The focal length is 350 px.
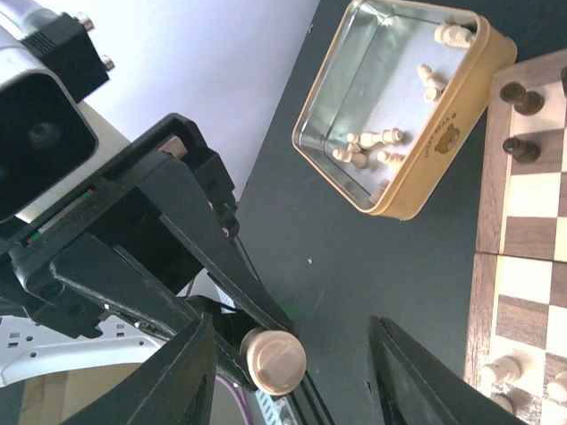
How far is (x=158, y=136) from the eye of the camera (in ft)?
0.505

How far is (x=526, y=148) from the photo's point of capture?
0.236 metres

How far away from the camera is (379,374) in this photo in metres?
0.081

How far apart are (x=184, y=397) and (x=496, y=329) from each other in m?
0.253

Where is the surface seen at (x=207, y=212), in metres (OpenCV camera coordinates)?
(-0.028, 0.000, 0.130)

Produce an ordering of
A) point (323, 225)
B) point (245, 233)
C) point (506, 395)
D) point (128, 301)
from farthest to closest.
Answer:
point (245, 233)
point (323, 225)
point (506, 395)
point (128, 301)

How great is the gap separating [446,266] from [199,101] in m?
0.496

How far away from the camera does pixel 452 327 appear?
0.989 ft

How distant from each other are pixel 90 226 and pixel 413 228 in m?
0.297

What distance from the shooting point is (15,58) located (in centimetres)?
8.4

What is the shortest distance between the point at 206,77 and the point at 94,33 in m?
0.177

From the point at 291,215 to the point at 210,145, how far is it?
250mm

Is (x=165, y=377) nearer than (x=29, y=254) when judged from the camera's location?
Yes

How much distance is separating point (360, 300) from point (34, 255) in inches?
13.12

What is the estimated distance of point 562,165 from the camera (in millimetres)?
228

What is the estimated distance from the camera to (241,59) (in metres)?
0.613

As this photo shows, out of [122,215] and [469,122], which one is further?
[469,122]

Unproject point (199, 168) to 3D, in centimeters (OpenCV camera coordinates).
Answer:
(-4.1, -2.1, 17.0)

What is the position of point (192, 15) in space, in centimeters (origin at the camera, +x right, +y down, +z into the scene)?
(-14.3, -31.1, 54.7)

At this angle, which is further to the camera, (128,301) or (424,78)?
(424,78)

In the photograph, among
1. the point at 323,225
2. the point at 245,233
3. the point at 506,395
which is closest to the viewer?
the point at 506,395

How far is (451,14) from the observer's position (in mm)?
288

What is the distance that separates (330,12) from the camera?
1.683ft
